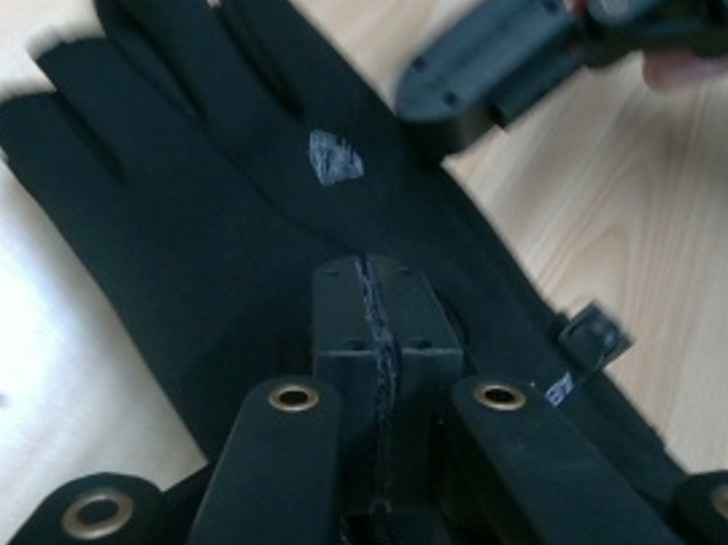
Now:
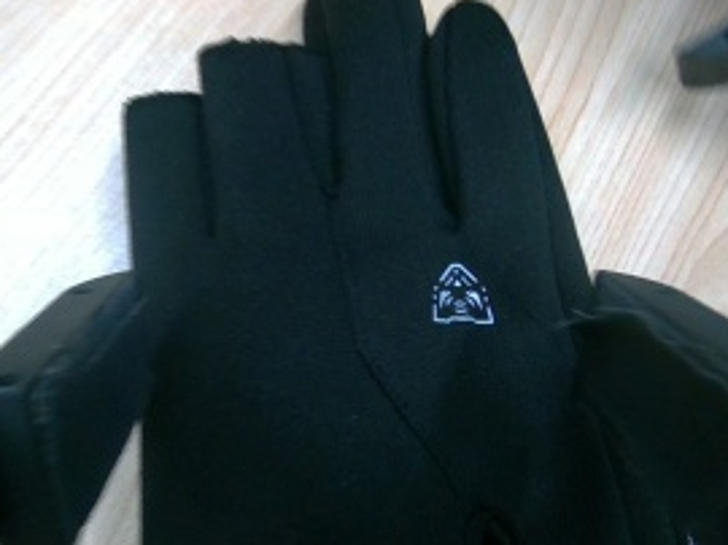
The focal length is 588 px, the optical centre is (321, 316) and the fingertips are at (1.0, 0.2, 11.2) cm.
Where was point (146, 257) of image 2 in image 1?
[144, 146]
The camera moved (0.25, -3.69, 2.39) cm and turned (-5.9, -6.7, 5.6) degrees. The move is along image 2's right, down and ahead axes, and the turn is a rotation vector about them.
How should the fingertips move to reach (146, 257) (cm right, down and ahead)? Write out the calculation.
In image 1: (144, 146)
Lens distortion: small
Without the rotation = (144, 146) rotated by (5.9, 6.7, -5.6) degrees = (193, 100)
Disparity in y = 100 - 257 = -157 px
Pixels from centre = 100 - 316 = -216 px
Depth = (focal length * move down - pixels from centre * move ahead) / disparity = (588 * (-3.69) - (-216) * 2.39) / (-157) = (-2169.72 - (-516.24)) / (-157) = -1653.48 / (-157) = 10.5 cm
Right of the camera = (x - centre x) * depth / focal length = (146 - 321) * 10.5 / 588 = -3.1 cm
Down from the camera = (y - centre y) * depth / focal length = (257 - 316) * 10.5 / 588 = -1.1 cm
From the fingertips = (right, down, depth) - fingertips = (-3.1, -1.1, 10.5) - (1.0, 0.2, 11.2) = (-4.1, -1.3, -0.7) cm
If I closed now, would that point be between the fingertips? maybe
